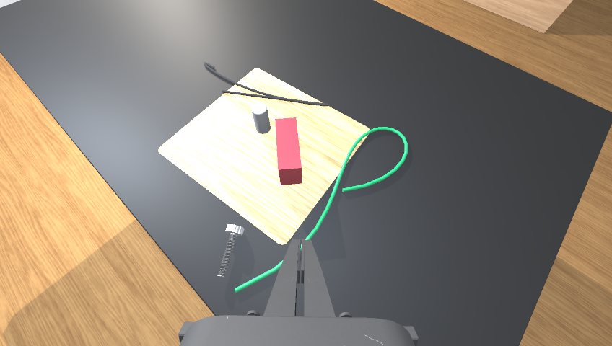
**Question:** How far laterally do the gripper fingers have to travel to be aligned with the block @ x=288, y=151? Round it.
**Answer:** 3 centimetres to the left

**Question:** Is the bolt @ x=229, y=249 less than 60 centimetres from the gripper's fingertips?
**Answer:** Yes

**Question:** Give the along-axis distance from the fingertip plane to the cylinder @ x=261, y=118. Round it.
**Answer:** 35 centimetres

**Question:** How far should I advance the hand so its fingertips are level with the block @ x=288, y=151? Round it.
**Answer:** 29 centimetres

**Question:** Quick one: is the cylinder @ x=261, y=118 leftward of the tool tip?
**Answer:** Yes

